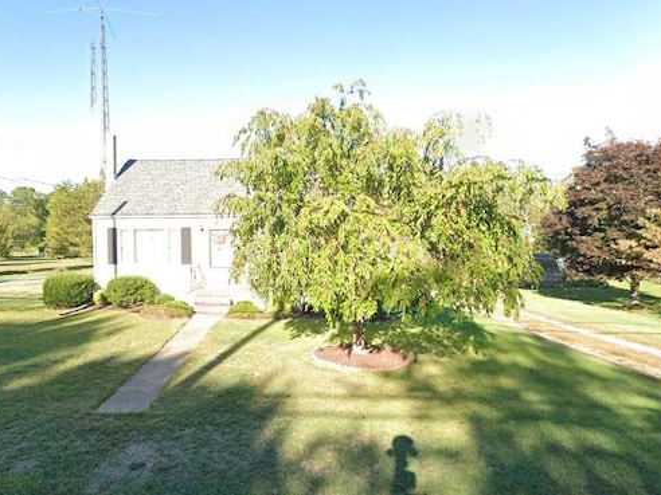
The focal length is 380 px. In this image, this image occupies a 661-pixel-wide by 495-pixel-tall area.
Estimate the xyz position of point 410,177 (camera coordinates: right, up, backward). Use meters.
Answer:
(1.42, 1.27, -7.08)

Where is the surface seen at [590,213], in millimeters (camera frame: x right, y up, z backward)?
(10861, 1422, -17199)

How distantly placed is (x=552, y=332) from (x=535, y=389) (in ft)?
20.5

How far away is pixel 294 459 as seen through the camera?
4.81 metres

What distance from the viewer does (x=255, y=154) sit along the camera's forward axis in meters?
7.81

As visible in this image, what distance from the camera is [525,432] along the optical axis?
584 cm

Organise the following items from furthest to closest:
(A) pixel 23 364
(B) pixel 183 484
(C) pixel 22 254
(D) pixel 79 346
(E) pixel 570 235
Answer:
(C) pixel 22 254 → (E) pixel 570 235 → (D) pixel 79 346 → (A) pixel 23 364 → (B) pixel 183 484

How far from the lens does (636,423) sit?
20.7ft

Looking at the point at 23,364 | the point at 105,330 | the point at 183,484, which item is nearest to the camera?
the point at 183,484

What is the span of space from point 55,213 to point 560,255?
39.4m

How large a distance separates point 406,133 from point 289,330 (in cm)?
739

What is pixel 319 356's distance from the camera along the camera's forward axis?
30.2ft

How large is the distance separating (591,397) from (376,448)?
458 centimetres

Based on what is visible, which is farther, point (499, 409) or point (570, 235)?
point (570, 235)

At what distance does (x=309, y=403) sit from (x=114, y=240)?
13268 mm

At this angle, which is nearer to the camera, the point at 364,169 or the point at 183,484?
the point at 183,484

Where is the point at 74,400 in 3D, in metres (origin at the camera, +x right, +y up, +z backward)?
(-4.52, -2.70, -6.27)

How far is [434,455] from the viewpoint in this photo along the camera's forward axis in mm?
5085

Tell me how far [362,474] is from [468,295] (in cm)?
377

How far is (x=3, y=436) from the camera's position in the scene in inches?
193

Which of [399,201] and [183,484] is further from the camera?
[399,201]

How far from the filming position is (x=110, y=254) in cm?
1569

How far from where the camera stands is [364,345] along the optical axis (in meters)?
9.74
